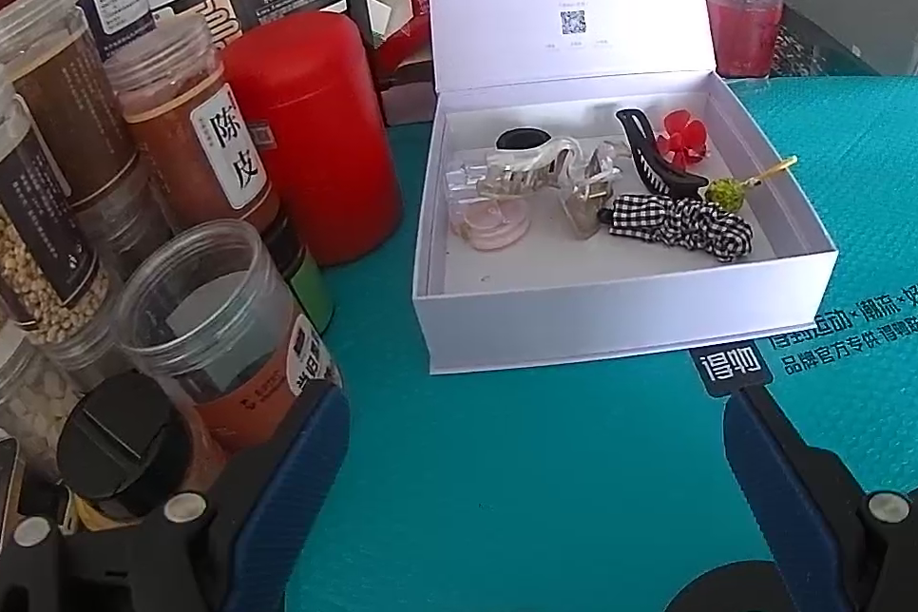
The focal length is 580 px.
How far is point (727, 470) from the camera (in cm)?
24.7
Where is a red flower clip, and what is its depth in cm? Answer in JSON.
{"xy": [681, 139], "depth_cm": 41.3}
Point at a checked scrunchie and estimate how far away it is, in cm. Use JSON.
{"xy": [684, 225], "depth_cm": 35.0}
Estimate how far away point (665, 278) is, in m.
0.27
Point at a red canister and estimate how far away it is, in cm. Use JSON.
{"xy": [315, 139], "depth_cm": 31.9}
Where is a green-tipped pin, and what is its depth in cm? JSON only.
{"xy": [732, 189], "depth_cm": 36.3}
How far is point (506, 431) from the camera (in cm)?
27.6
